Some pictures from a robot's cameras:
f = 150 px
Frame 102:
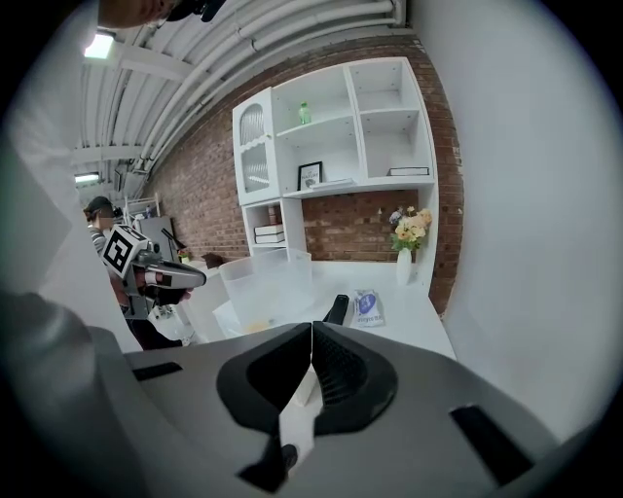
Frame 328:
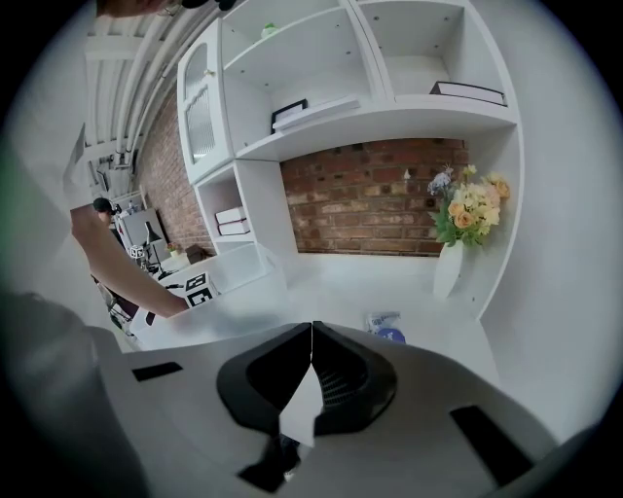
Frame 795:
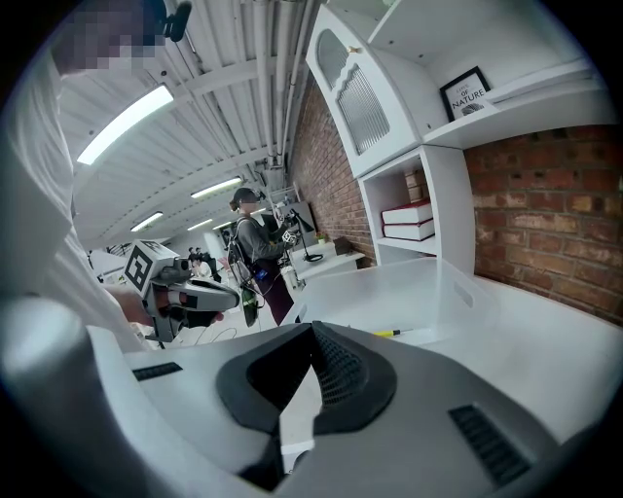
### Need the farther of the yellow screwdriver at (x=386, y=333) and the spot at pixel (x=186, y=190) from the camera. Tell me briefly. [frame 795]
I think the spot at pixel (x=186, y=190).

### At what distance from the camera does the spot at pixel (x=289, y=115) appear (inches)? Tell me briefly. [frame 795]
Around 58.5 in.

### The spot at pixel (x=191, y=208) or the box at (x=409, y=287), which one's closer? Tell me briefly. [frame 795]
The box at (x=409, y=287), I think.

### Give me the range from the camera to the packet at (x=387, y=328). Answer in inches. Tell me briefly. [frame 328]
It's roughly 12.7 in from the lens.

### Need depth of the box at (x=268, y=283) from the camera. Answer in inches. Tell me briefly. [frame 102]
20.2 in or so.

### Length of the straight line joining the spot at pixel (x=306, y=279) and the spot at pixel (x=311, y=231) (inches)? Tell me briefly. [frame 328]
The distance is about 9.2 in.

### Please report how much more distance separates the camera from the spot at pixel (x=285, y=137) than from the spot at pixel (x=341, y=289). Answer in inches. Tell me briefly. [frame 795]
59.5 in behind.

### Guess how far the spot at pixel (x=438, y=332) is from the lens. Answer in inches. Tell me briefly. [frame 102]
15.0 in or so.

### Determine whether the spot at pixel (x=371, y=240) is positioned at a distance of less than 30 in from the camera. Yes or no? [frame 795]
No.

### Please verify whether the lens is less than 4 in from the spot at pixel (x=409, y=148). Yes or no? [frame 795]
No.

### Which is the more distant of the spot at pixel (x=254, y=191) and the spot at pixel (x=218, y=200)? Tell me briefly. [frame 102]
Probably the spot at pixel (x=218, y=200).

